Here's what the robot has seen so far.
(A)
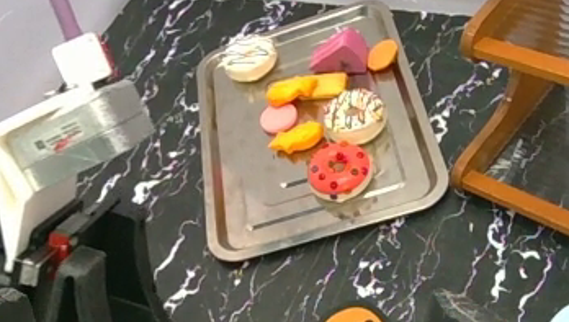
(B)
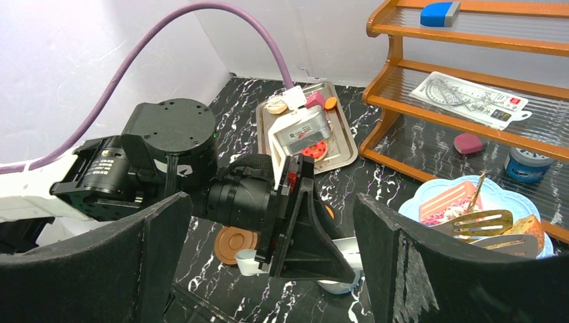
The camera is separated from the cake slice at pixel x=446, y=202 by 0.352 meters.
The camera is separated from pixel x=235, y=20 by 0.940 meters.
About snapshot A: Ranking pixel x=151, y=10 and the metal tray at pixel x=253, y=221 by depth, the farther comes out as pixel x=151, y=10.
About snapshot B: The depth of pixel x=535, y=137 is 0.450 meters.
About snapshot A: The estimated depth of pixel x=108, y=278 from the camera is 0.304 meters.
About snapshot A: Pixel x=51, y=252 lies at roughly 0.256 meters from the camera.
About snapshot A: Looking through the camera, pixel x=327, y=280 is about 0.690 meters away.
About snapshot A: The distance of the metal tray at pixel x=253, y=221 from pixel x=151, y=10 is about 0.473 meters.
